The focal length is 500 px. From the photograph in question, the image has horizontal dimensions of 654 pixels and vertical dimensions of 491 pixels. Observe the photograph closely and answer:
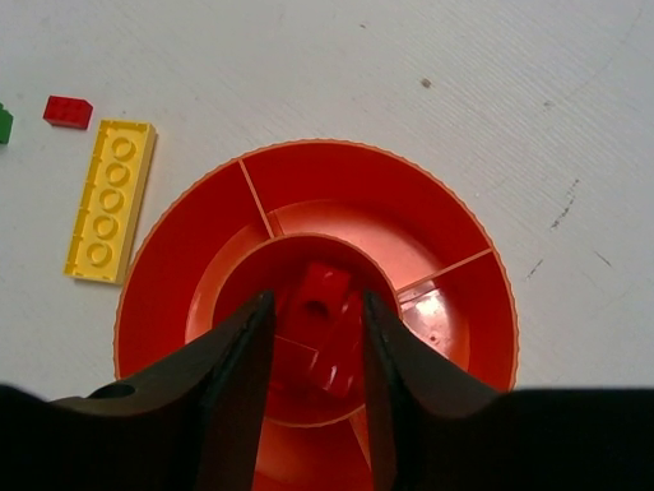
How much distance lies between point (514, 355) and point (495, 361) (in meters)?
0.022

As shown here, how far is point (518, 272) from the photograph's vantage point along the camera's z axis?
0.900 ft

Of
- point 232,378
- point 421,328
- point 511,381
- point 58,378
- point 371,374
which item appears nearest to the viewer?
point 232,378

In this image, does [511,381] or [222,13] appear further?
[222,13]

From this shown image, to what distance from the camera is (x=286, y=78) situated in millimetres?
309

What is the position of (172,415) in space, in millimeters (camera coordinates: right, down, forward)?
(-20, 21, 63)

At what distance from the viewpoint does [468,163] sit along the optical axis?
290 millimetres

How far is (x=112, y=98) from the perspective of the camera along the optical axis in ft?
1.033

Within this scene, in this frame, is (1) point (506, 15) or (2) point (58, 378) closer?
(2) point (58, 378)

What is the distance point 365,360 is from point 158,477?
3.47 inches

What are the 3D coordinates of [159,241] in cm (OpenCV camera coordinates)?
(-6.7, -0.2, 20.1)

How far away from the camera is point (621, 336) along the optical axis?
0.263 metres

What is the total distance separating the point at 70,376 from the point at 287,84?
21.1 centimetres

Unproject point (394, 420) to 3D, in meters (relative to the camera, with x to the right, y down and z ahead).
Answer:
(0.010, 0.027, 0.076)

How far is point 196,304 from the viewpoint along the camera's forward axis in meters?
0.256

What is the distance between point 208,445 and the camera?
80mm

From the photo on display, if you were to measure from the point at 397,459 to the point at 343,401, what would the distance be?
98 mm

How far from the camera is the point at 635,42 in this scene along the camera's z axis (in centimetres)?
29.9

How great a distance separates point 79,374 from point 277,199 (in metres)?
0.155

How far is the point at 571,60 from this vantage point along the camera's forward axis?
0.299 metres

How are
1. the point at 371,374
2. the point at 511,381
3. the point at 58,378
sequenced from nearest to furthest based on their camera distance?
the point at 371,374, the point at 511,381, the point at 58,378

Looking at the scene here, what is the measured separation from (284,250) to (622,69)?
254 mm

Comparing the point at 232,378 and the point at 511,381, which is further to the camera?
the point at 511,381
